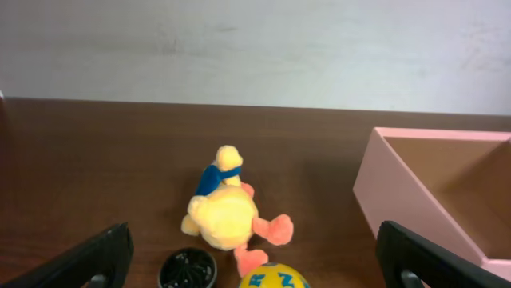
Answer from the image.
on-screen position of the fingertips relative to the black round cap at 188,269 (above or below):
above
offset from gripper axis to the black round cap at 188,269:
6 centimeters left / 13 centimeters down
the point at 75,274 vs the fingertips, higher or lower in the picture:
lower
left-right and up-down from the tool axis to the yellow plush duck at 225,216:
3 centimeters left / 11 centimeters down
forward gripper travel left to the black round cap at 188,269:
9 centimeters
